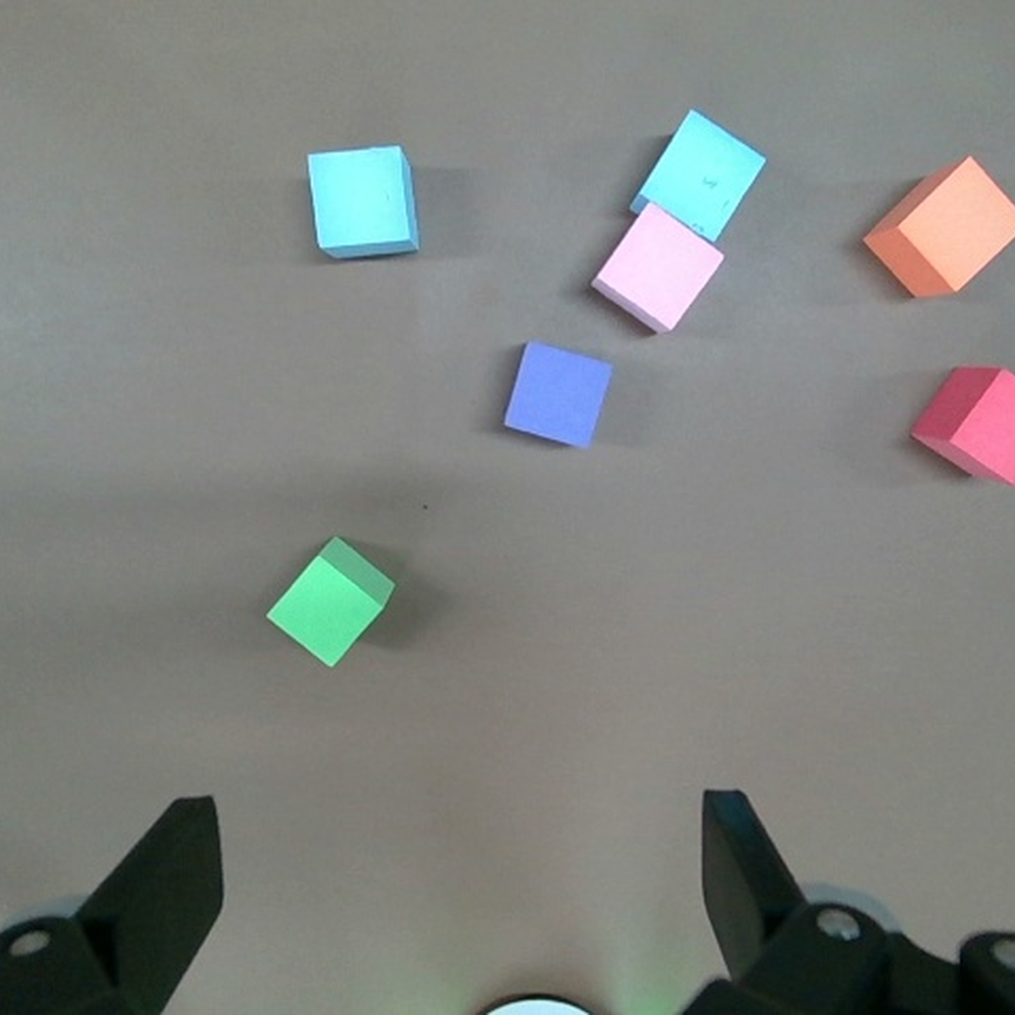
The width of the blue block at <358, 189> is 0.065 meters.
For the green block at <330, 603>, the width is 0.077 meters.
The purple block at <561, 385> has a depth from the camera of 0.554 meters.
